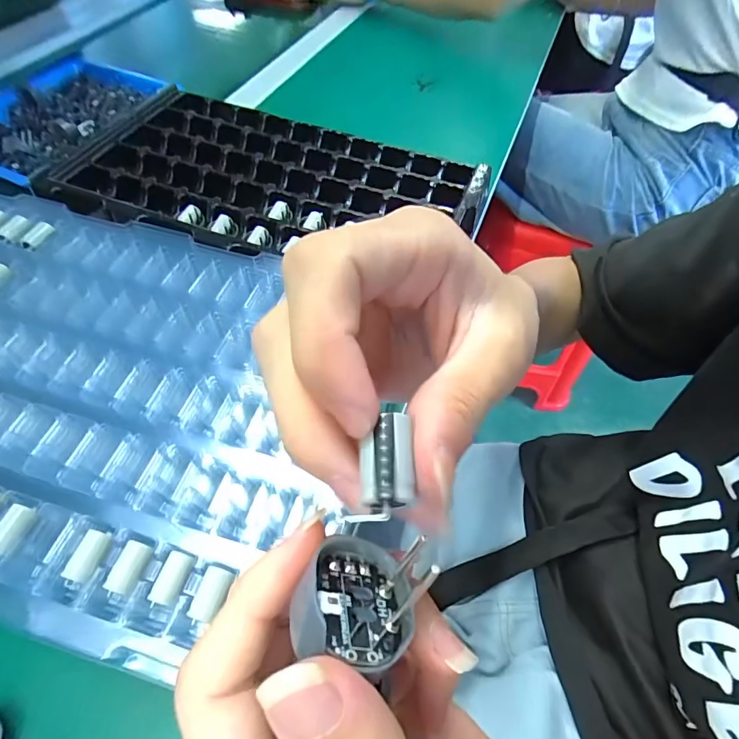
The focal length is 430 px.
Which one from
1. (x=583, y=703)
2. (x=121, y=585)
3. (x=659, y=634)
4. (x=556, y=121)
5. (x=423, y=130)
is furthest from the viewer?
(x=423, y=130)

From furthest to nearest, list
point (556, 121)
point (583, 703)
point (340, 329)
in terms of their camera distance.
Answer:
1. point (556, 121)
2. point (583, 703)
3. point (340, 329)

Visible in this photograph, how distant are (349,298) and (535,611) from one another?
0.344m

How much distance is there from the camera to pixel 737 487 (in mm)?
239

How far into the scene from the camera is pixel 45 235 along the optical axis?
306 mm

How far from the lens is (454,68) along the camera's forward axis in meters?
0.725

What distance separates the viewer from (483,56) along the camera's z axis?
711 mm

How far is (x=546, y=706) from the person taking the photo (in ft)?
0.925

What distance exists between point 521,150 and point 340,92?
1.029 feet

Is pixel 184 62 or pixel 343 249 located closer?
pixel 343 249

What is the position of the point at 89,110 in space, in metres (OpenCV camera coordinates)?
(-0.324, -0.299, 0.505)

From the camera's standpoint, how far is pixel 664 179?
625 millimetres

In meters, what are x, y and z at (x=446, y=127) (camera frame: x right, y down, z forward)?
(0.151, -0.474, 0.855)

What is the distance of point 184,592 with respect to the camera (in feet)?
0.617

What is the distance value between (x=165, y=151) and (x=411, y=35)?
0.463m

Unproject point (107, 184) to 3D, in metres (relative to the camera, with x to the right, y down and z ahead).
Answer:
(-0.243, -0.172, 0.405)

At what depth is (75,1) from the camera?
0.941m

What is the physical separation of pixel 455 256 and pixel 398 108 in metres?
0.807

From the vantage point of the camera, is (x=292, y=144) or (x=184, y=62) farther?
(x=184, y=62)

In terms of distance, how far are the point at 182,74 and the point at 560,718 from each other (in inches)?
57.30

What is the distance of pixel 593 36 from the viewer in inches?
38.70

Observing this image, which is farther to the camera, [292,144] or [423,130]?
[423,130]

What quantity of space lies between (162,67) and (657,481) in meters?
1.392
